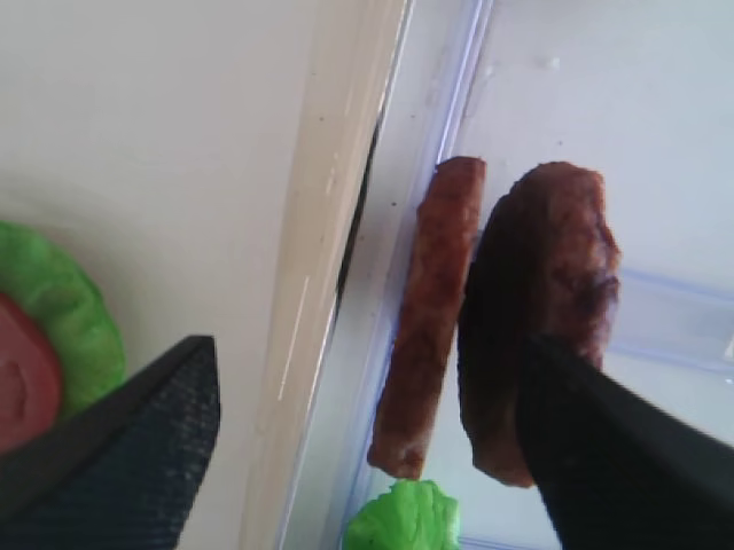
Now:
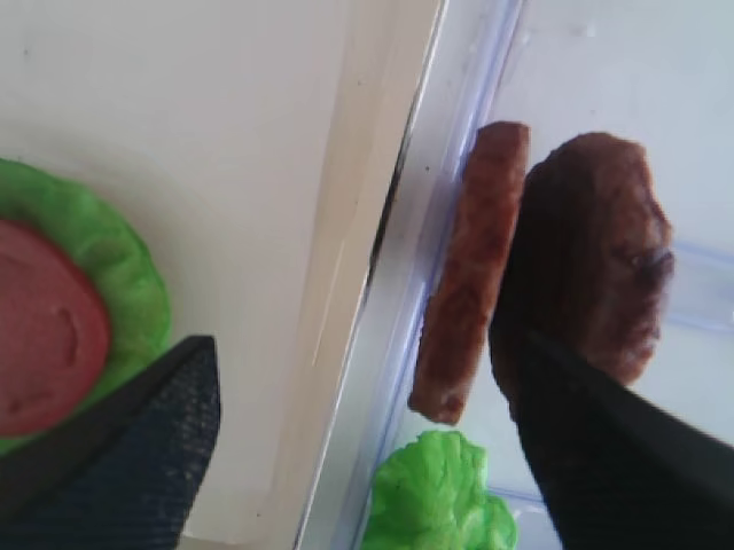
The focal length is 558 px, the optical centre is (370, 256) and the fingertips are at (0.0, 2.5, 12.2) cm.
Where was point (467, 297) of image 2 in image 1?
[422, 344]
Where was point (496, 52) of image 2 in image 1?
[459, 85]
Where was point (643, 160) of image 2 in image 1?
[599, 187]
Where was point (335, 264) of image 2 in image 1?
[298, 306]
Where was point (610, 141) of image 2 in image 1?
[569, 169]
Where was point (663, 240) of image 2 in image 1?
[608, 264]
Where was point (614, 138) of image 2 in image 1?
[573, 166]
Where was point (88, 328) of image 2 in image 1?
[38, 380]
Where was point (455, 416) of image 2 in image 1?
[416, 471]
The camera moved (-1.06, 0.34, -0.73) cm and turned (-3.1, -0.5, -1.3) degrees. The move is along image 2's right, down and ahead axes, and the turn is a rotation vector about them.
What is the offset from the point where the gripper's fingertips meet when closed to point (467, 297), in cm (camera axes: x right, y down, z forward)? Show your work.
In image 1: (422, 344)
Lens distortion: small
Without the rotation = (422, 344) rotated by (3.1, 0.5, 1.3) degrees = (425, 315)
Disparity in x = 425 - 467 = -42 px
Pixels from centre = 425 - 370 = 55 px
Depth = (focal length * move right - pixels from centre * move ahead) / disparity = (558 * (-1.06) - 55 * (-0.73)) / (-42) = (-591.48 - (-40.15)) / (-42) = -551.33 / (-42) = 13.1 cm
Right of the camera = (x - centre x) * depth / focal length = (467 - 370) * 13.1 / 558 = 2.3 cm
Down from the camera = (y - centre y) * depth / focal length = (297 - 256) * 13.1 / 558 = 1.0 cm
Offset = (right, down, depth) - fingertips = (2.3, 1.0, 13.1) - (0.0, 2.5, 12.2) = (2.3, -1.5, 0.9) cm
If I closed now, would that point be between the fingertips? maybe
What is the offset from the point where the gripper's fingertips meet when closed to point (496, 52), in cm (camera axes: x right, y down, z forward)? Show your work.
In image 1: (459, 85)
Lens distortion: small
Without the rotation = (459, 85) rotated by (3.1, 0.5, 1.3) degrees = (470, 53)
Disparity in x = 470 - 496 = -26 px
Pixels from centre = 470 - 370 = 100 px
Depth = (focal length * move right - pixels from centre * move ahead) / disparity = (558 * (-1.06) - 100 * (-0.73)) / (-26) = (-591.48 - (-73)) / (-26) = -518.48 / (-26) = 19.9 cm
Right of the camera = (x - centre x) * depth / focal length = (496 - 370) * 19.9 / 558 = 4.5 cm
Down from the camera = (y - centre y) * depth / focal length = (52 - 256) * 19.9 / 558 = -7.3 cm
Offset = (right, down, depth) - fingertips = (4.5, -7.3, 19.9) - (0.0, 2.5, 12.2) = (4.5, -9.8, 7.7) cm
If I closed now, would that point be between the fingertips? no
